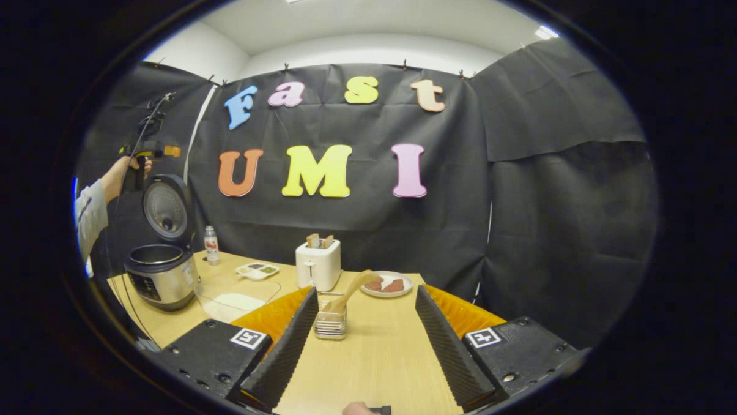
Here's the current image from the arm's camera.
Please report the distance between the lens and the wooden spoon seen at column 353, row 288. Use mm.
Roughly 387 mm from the viewpoint.

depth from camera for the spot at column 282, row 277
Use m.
0.693 m from the camera.

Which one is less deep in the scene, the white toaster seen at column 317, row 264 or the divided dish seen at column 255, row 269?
The white toaster is closest.

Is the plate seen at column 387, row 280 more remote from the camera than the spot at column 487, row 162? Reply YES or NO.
NO

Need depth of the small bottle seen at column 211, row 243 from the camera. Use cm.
The depth is 66.0 cm.

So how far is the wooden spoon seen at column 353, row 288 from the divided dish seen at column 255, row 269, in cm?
I'd say 56.2 cm.

